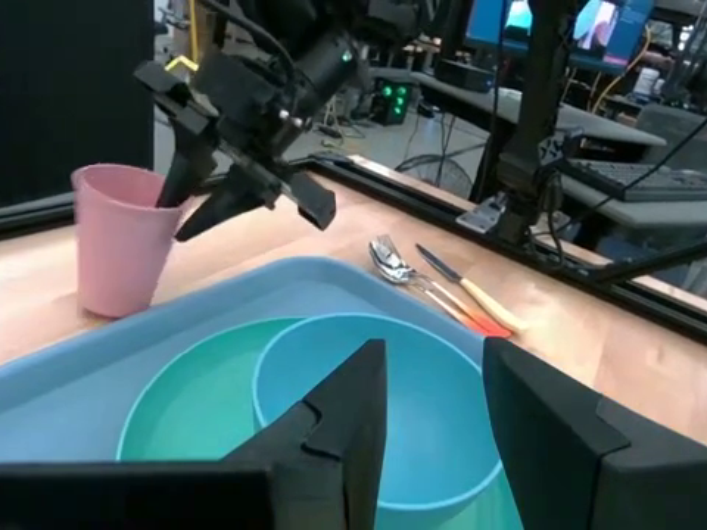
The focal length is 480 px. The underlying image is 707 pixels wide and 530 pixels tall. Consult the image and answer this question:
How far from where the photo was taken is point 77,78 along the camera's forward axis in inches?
88.35

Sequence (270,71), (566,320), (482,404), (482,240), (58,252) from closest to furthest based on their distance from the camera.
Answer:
(482,404)
(270,71)
(58,252)
(566,320)
(482,240)

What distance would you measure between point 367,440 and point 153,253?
1.148 ft

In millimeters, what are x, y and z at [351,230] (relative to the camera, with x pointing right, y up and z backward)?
(-2, 49, -676)

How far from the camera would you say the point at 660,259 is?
23.84 inches

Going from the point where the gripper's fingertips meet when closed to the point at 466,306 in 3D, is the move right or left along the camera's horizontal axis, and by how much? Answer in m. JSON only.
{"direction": "right", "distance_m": 0.114}

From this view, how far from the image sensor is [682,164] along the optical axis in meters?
1.932

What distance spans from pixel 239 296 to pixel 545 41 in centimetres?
44.7

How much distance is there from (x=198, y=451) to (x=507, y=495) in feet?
0.653

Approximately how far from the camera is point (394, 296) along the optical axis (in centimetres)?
50.4

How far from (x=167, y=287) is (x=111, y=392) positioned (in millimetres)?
140

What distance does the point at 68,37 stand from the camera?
2.140 m

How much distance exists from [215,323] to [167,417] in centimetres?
12.8

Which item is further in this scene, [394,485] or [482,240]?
[482,240]

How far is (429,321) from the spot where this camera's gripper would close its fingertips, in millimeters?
381

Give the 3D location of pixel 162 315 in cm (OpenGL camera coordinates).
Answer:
(-15.4, -4.1, -39.8)

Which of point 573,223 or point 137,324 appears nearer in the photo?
point 137,324

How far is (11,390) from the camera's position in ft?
1.032

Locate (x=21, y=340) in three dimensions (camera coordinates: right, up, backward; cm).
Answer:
(-24.5, -5.6, -36.8)

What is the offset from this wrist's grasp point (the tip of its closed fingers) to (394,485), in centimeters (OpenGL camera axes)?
(0.8, -11.7, -18.6)

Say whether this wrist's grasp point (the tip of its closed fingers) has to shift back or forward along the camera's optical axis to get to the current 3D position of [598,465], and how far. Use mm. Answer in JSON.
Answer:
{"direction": "back", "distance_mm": 52}

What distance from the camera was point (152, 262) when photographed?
1.274ft

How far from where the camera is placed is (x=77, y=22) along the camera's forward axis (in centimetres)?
214.2

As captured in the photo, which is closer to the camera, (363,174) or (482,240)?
(482,240)

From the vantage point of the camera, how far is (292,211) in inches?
27.14

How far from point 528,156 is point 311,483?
2.149 feet

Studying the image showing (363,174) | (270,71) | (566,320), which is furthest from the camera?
(363,174)
